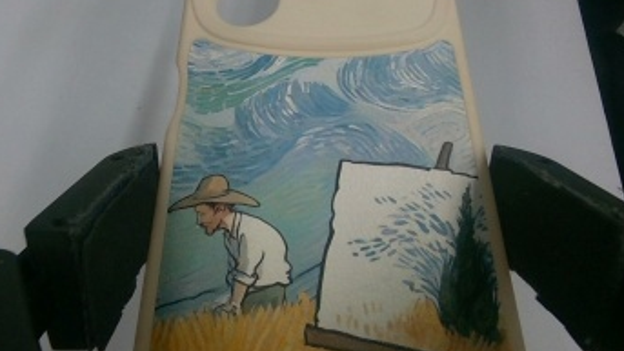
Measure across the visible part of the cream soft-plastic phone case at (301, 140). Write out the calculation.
Physical size ≈ 7.0 cm
Endpoints: (168, 140), (481, 140)
Size in pixels = 481 - 168 = 313 px
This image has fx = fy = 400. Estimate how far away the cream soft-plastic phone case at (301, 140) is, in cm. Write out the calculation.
Depth = focal length · physical size / size in pixels = 400 · 7.0 / 313 = 8.9 cm
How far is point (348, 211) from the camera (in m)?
0.081
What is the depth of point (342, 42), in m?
0.097
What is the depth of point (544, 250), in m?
0.073
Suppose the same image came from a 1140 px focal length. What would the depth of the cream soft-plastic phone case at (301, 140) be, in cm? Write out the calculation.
Depth = focal length · physical size / size in pixels = 1140 · 7.0 / 313 = 25.5 cm
